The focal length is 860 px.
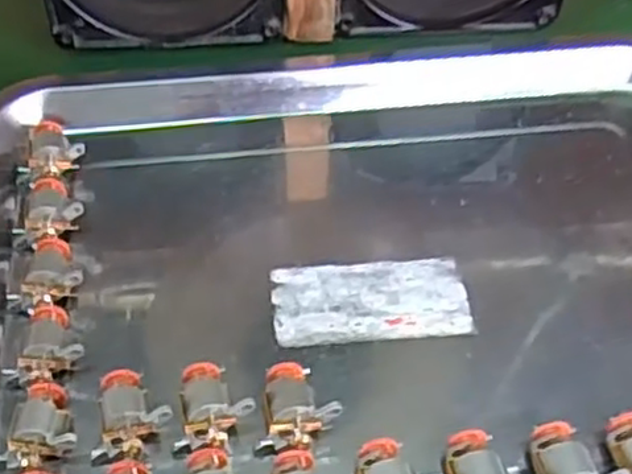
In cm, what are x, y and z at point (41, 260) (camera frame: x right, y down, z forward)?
(-11.1, 1.0, 34.1)

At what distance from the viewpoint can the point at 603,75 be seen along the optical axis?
1.438 feet

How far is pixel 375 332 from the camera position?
34.1 centimetres

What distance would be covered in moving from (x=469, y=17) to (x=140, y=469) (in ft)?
0.997

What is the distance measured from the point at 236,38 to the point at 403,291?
0.178 metres

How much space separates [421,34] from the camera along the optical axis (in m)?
0.482

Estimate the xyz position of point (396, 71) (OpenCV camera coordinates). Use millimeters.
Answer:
(44, -93, 493)

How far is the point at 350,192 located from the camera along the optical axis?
2.045 feet

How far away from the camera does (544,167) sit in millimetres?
545

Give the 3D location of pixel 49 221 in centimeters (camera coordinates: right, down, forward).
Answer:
(-11.3, -0.7, 35.6)

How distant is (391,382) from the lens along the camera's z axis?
632 mm

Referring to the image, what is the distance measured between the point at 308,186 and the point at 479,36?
13.5cm

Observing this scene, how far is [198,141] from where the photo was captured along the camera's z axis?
0.515 meters

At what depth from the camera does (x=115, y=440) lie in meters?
0.293

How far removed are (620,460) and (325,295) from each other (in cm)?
12.4

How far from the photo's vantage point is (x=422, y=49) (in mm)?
489

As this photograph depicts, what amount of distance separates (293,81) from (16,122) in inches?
6.62

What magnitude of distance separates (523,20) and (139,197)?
0.907 ft
